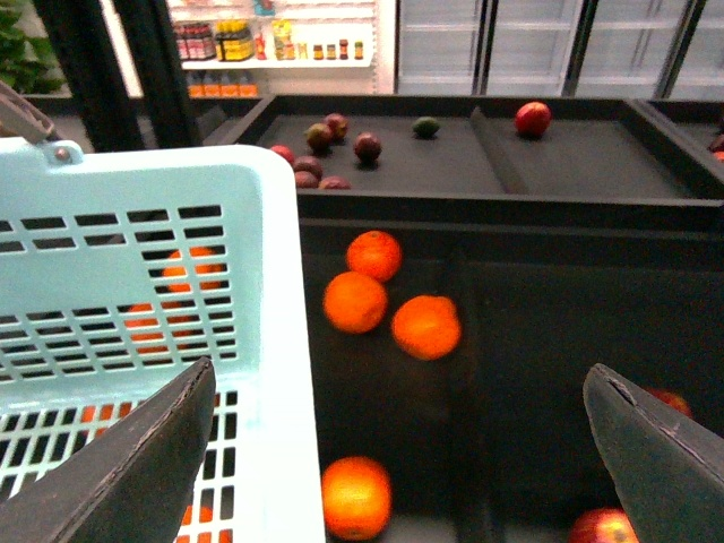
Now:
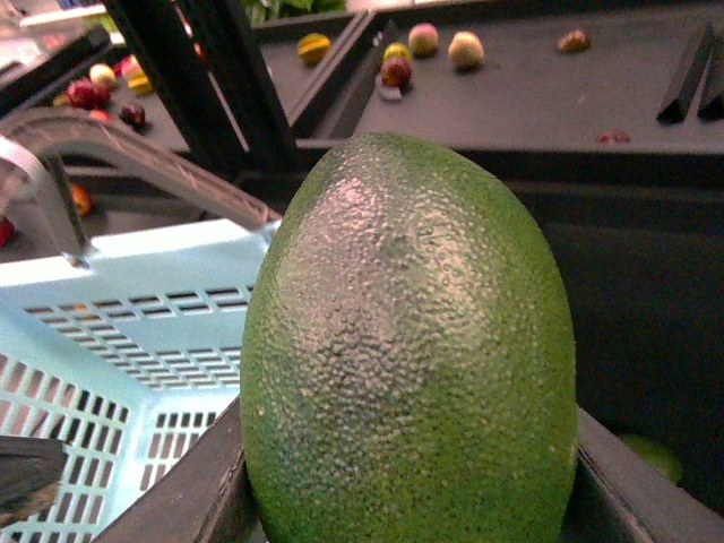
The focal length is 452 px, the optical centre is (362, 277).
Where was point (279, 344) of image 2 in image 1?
moved
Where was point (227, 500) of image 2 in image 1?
on the gripper
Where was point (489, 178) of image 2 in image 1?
moved
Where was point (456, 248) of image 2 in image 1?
out of view
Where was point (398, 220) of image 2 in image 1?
out of view
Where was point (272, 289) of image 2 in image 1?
moved
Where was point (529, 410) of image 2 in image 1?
on the gripper
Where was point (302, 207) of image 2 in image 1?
moved
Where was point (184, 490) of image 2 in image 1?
on the gripper
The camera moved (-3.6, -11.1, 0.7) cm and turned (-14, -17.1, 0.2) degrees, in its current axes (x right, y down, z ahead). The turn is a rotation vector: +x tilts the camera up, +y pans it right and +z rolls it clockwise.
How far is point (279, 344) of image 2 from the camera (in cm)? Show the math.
Same point in image 1: it moved, so can't triangulate
Estimated depth ≈ 6.6 cm
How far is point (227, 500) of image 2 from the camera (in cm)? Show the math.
Same point in image 1: it moves with the camera, so can't triangulate
Estimated depth ≈ 6.3 cm
